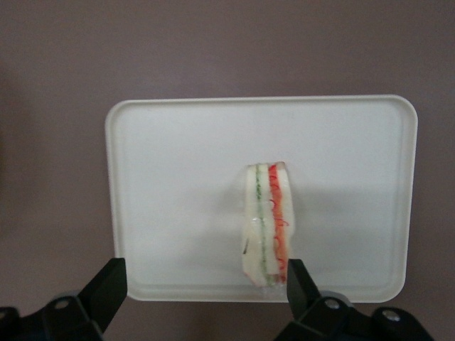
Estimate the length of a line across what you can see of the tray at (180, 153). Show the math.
True span ≈ 38.2 cm
Edge pixels: (111, 198), (410, 198)
Span in pixels = 410 - 111 = 299 px
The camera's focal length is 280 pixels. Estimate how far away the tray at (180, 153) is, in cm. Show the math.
Distance from the camera = focal length * true span / span in pixels = 280 * 38.2 / 299 = 35.8 cm
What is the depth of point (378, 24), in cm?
32.0
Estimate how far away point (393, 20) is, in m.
0.319
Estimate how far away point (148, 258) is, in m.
0.371
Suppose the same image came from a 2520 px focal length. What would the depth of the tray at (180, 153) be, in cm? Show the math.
Distance from the camera = focal length * true span / span in pixels = 2520 * 38.2 / 299 = 322.0 cm
